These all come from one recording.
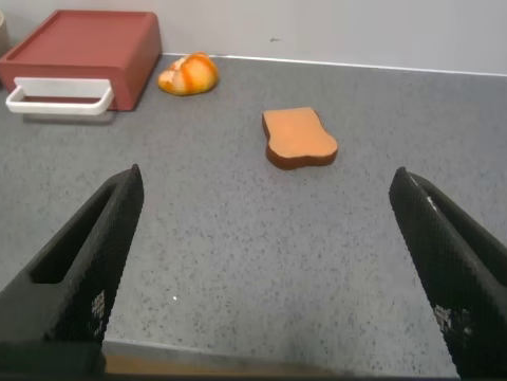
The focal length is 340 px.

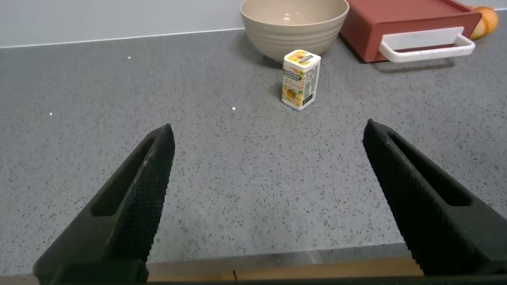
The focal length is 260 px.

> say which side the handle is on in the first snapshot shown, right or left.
left
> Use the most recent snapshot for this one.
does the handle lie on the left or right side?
right
